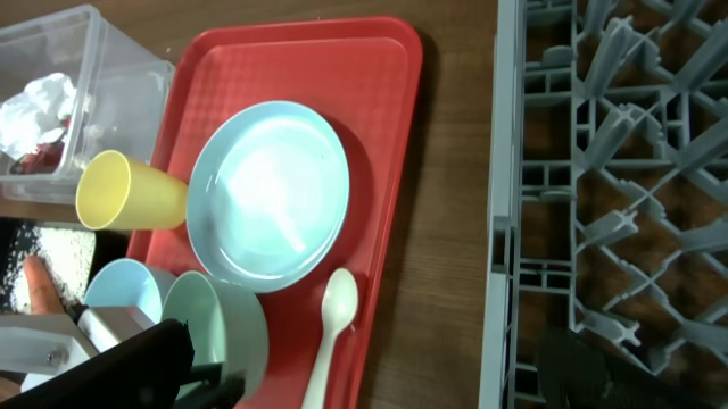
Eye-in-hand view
Query: From the camera's view, to reach the dishwasher rack at x=547, y=83, which way must the plate at x=269, y=182 travel horizontally?
(a) right
(b) left
Result: (a) right
Query: Can you tell me if the red tray at x=339, y=66 is right or left of the yellow cup in this shot?
(a) left
(b) right
Result: (b) right
Query: Is the width of the yellow cup small enough for fingers that open to 10 centimetres?
(a) Yes
(b) No
Result: (a) Yes
